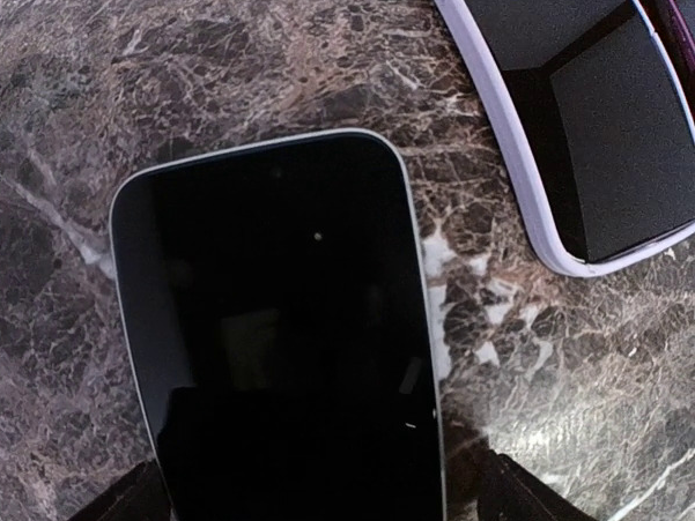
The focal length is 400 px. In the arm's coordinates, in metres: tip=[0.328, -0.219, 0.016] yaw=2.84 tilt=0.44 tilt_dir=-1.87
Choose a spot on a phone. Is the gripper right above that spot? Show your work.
Phone: at (272, 285)
Spot straight below the gripper: (325, 485)
Error right in the image ≈ -0.011 m
Error up in the image ≈ 0.051 m
Image right, in the arm's axes = (cos(yaw), sin(yaw)) = (cos(2.84), sin(2.84)) = (-0.955, 0.297)
Image up, in the arm's axes = (-sin(yaw), cos(yaw)) = (-0.297, -0.955)
Move = error right × image right + error up × image up = -0.011 × (-0.955, 0.297) + 0.051 × (-0.297, -0.955) = (-0.005, -0.052) m
Target = tip + move = (0.328, -0.219) + (-0.005, -0.052) = (0.323, -0.271) m
Distance to move = √((-0.005)² + (-0.052)²) = 0.052 m
Lined up (within 0.02 m)? 0.052 ≥ 0.02, so no
